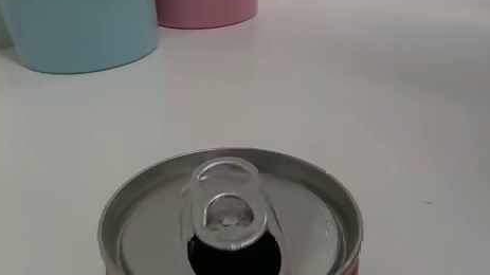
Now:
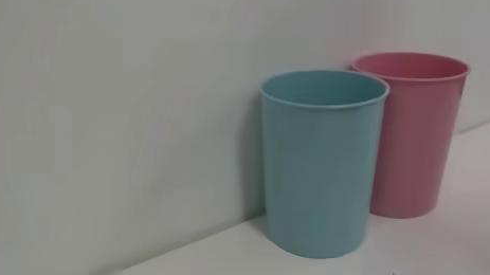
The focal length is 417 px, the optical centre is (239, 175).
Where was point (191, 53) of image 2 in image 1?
out of view
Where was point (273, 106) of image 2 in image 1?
out of view
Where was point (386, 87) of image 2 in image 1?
out of view
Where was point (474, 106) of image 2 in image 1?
out of view
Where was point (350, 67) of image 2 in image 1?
out of view
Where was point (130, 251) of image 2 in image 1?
out of view
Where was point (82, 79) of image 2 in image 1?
out of view
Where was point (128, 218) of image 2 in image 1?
out of view
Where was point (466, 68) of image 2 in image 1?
out of view
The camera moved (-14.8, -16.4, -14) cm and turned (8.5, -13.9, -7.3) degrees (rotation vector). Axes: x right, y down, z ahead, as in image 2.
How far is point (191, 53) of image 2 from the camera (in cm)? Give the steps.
Same point in image 1: out of view, so can't triangulate
Estimated depth ≈ 51.4 cm
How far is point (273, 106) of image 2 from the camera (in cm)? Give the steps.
Same point in image 1: out of view, so can't triangulate
Estimated depth ≈ 49.7 cm
